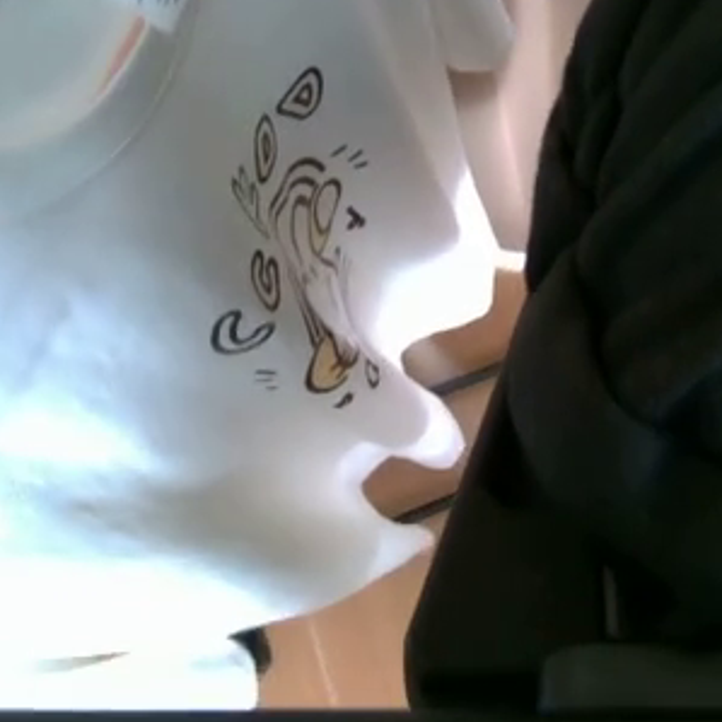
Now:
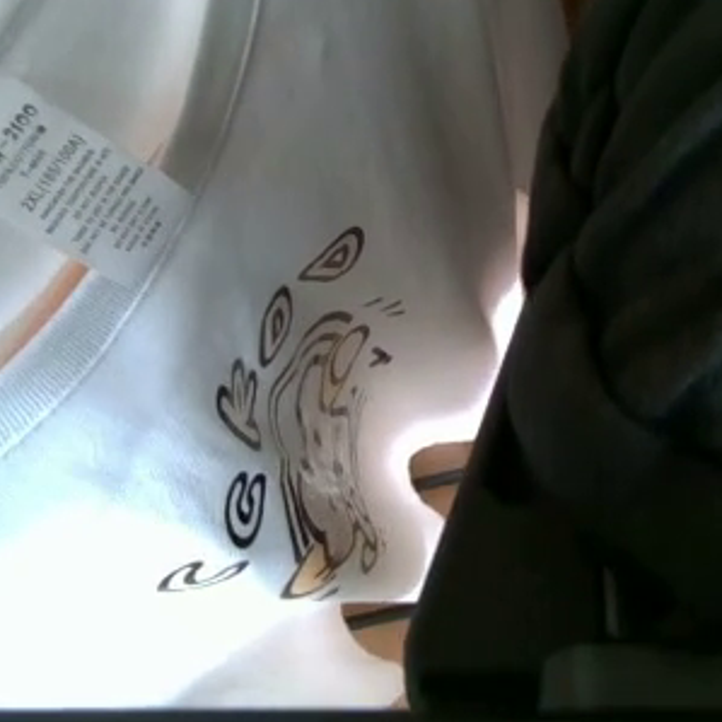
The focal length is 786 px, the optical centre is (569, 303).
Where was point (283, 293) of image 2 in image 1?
[266, 120]
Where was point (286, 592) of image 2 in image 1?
[309, 380]
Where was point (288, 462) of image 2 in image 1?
[293, 266]
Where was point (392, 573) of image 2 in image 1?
[395, 401]
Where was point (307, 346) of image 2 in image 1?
[292, 182]
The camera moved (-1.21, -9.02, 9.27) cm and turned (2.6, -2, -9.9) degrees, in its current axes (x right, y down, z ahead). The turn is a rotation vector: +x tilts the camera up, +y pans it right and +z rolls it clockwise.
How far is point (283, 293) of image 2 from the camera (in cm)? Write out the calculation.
Match in image 1: (266, 120)
Lens distortion: small
Without the rotation = (266, 120) rotated by (-2.6, 2, 9.9) degrees = (332, 113)
Shift in y = 113 - 293 = -180 px
Pixels from centre = 113 - 303 = -190 px
Depth = (focal length × move down - pixels from centre × move ahead) / shift = (786 × (-9.02) - (-190) × 9.27) / (-180) = (-7089.72 - (-1761.3)) / (-180) = -5328.42 / (-180) = 29.6 cm
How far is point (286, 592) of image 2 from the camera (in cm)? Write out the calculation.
Match in image 1: (309, 380)
Lens distortion: small
Without the rotation = (309, 380) rotated by (-2.6, 2, 9.9) degrees = (326, 372)
Shift in y = 372 - 592 = -220 px
Pixels from centre = 372 - 303 = 69 px
Depth = (focal length × move down - pixels from centre × move ahead) / shift = (786 × (-9.02) - 69 × 9.27) / (-220) = (-7089.72 - 639.63) / (-220) = -7729.35 / (-220) = 35.1 cm
